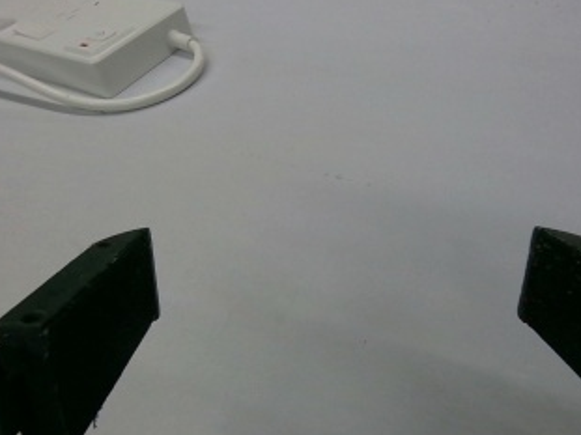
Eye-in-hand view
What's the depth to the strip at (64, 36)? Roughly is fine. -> Approx. 268 millimeters
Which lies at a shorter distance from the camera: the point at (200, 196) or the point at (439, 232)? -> The point at (439, 232)
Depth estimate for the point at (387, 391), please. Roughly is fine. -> Approx. 125 millimeters
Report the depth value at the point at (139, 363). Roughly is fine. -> Approx. 140 millimeters
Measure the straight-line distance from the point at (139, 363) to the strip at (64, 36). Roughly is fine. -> Approx. 233 millimeters
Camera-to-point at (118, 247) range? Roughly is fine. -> Approx. 80 millimeters
